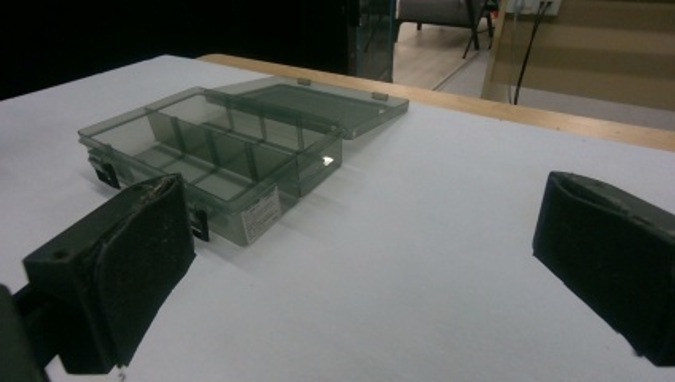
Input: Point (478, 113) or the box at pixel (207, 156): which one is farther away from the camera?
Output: point (478, 113)
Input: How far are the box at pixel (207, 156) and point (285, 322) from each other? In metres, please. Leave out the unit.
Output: 0.192
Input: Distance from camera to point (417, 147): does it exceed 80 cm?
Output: No.
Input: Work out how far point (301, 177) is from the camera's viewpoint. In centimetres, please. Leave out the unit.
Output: 26.6
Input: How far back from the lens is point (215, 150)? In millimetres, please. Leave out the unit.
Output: 310
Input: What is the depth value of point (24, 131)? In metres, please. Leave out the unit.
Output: 0.409
